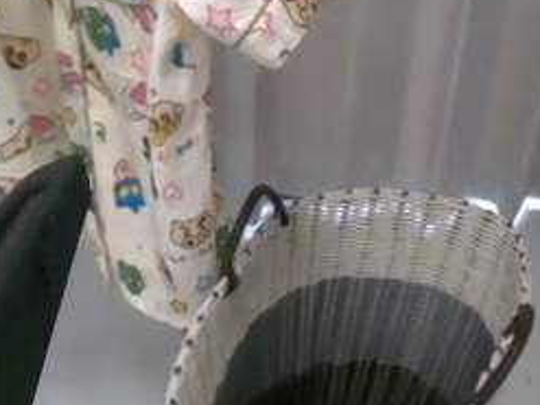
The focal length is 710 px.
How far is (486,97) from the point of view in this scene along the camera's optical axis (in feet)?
4.981

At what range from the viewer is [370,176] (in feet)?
5.392

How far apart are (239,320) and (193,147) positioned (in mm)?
253

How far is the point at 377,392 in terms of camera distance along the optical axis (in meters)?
1.066

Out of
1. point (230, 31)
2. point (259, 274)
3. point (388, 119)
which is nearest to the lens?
point (230, 31)

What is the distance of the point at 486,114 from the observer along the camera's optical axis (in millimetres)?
1547

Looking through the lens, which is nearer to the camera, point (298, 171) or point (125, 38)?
point (125, 38)

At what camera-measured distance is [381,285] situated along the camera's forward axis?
101.8cm

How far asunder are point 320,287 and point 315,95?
61.4 centimetres

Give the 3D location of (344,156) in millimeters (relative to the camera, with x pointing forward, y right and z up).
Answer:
(1604, 168, 104)

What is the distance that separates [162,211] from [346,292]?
1.267ft

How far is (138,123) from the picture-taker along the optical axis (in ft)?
2.373

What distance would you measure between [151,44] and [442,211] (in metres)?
0.511

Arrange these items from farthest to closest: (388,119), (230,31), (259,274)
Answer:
(388,119) > (259,274) > (230,31)

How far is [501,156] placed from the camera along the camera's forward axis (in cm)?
161.8

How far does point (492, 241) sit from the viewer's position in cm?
94.2

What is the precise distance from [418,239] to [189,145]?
1.446 ft

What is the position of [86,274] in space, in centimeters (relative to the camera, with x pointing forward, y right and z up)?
(142.0, -36.4, -14.3)

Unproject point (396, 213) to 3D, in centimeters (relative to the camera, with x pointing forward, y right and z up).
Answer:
(96.3, 17.3, -1.5)

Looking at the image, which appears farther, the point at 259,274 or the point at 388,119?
the point at 388,119

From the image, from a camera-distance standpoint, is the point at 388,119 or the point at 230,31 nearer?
the point at 230,31

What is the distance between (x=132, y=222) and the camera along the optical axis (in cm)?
80.5

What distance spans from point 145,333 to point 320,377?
1.341ft
